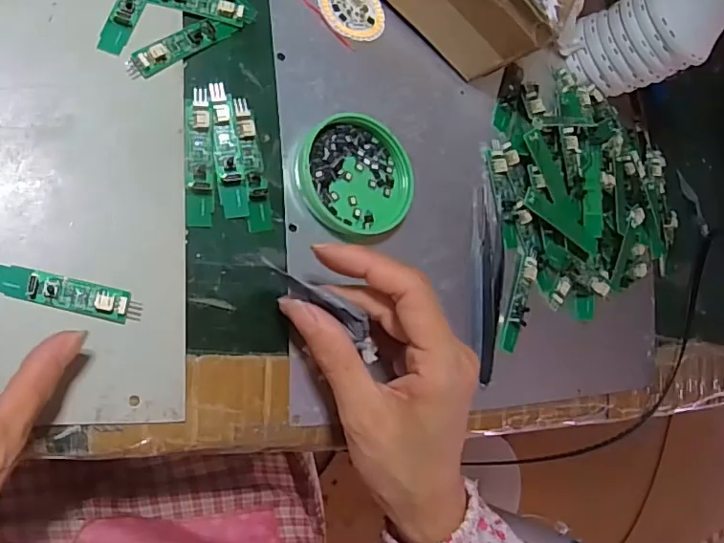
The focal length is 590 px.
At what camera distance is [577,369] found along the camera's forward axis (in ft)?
1.366

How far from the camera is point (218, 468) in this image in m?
0.447

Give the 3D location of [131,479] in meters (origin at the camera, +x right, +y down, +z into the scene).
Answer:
(-0.180, 0.169, 0.426)

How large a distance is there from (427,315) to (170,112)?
154 millimetres

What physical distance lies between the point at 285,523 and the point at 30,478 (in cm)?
21.1

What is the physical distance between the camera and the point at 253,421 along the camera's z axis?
0.280 meters

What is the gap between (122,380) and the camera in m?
0.247

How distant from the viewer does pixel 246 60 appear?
11.75 inches

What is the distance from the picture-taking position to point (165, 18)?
0.274 meters

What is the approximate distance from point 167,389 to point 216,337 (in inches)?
1.43

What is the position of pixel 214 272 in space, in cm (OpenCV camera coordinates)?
(-7.2, 0.0, 28.1)

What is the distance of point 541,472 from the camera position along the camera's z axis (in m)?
1.671

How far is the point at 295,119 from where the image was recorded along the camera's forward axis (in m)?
0.313

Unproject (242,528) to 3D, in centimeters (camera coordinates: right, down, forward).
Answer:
(-8.8, 20.5, 43.3)

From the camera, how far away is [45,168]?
238 millimetres
